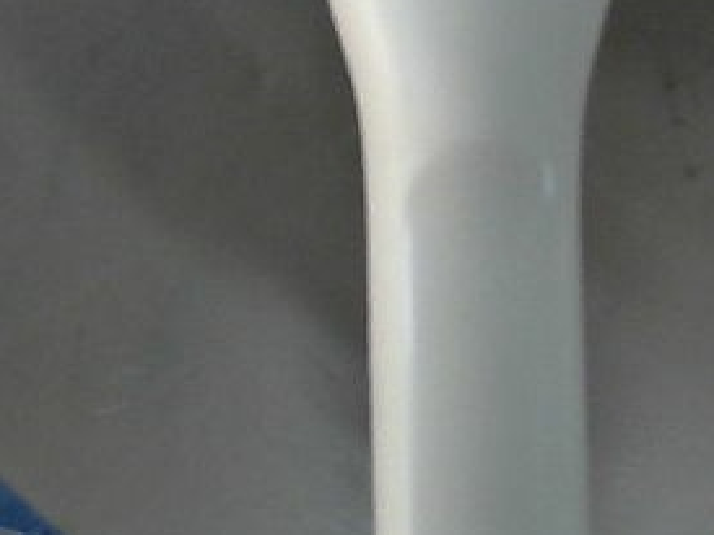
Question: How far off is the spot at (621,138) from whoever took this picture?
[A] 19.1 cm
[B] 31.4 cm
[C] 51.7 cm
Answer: A

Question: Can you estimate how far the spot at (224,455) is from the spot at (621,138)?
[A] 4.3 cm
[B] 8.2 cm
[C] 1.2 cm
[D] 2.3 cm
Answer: B

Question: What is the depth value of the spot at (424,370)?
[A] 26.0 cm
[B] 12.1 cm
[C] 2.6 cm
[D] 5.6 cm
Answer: B

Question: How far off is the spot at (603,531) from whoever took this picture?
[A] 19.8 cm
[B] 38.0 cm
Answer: A

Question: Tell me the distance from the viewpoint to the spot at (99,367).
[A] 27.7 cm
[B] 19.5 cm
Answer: B

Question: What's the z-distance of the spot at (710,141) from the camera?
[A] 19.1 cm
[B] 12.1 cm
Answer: A

